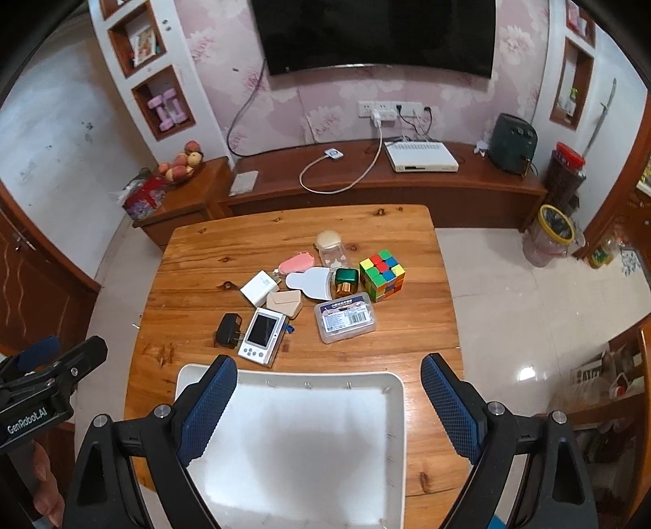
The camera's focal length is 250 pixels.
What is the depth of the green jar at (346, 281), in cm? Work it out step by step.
Actual size ≈ 4.6 cm
Edges: (346, 267), (346, 296)
Size in the image = 296 - 267 = 29 px
Distance from the camera = focal length * actual size / size in the image = 250 * 4.6 / 29 = 39.7 cm
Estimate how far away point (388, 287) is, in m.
0.386
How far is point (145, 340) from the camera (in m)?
0.419
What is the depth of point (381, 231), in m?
0.479
